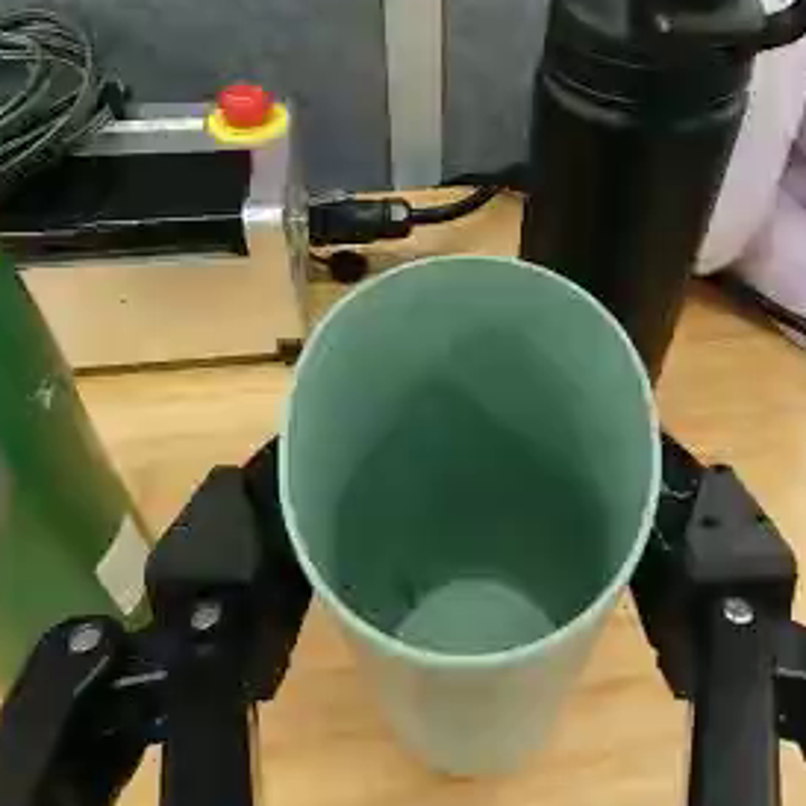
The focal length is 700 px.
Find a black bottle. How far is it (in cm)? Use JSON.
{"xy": [663, 22], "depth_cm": 18.7}
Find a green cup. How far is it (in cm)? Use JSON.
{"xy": [466, 433], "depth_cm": 19.4}
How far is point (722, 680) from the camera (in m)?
0.111
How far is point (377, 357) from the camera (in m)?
0.161
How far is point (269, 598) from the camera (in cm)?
13.0
